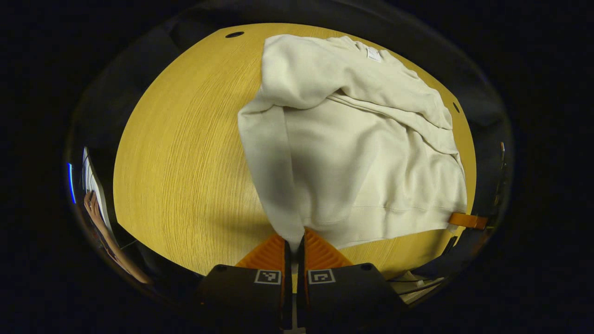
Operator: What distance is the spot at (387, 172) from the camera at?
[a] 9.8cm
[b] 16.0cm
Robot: b
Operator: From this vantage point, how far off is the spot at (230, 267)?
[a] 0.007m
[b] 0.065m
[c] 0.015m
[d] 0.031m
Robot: b
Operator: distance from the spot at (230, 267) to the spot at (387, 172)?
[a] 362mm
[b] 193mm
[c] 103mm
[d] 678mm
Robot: b
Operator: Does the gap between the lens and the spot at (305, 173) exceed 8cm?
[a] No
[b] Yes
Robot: b
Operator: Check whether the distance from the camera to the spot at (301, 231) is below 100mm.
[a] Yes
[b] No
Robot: b
